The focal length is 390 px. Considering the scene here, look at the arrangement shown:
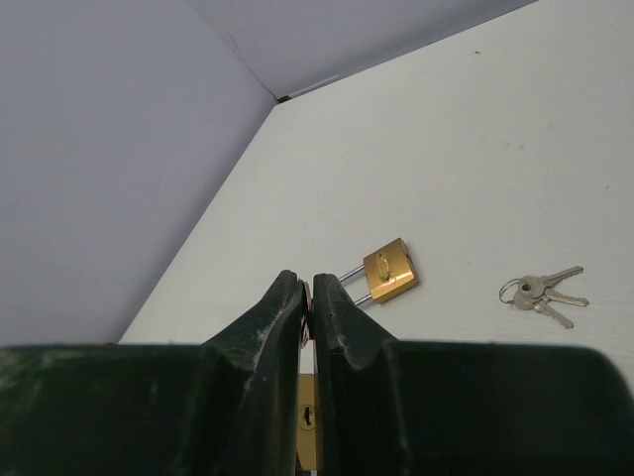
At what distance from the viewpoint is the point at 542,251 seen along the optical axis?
0.976ft

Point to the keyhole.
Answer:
[307,416]

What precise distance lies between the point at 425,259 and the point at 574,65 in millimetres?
251

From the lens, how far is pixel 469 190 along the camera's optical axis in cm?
38.3

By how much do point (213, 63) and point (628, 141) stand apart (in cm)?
79.7

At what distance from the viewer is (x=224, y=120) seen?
0.888m

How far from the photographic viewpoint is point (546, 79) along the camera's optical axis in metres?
0.403

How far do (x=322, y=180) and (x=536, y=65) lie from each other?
299mm

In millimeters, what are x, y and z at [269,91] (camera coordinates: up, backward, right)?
(357, -967, -111)

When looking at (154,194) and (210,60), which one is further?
(210,60)

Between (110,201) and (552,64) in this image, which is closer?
(552,64)

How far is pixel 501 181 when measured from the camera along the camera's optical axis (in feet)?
1.190

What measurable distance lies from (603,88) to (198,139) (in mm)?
722

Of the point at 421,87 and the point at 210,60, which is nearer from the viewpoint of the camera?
the point at 421,87

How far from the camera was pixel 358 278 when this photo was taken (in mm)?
410

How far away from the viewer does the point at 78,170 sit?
697 mm

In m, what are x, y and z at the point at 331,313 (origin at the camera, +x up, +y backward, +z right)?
(-0.020, -0.100, 0.004)

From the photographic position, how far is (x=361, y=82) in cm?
69.8
